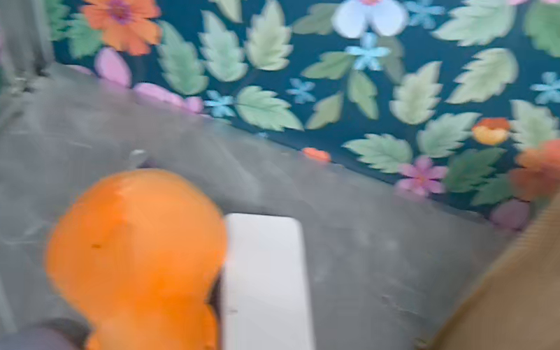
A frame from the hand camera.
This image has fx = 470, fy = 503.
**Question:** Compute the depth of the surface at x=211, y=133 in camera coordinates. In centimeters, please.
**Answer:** 55.9

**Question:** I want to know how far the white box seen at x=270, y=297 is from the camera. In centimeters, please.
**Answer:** 35.9

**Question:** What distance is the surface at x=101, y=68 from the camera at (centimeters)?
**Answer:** 60.4

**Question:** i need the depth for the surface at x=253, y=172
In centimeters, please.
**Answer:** 52.6

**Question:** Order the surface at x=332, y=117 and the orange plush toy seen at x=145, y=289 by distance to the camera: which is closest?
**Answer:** orange plush toy seen at x=145, y=289

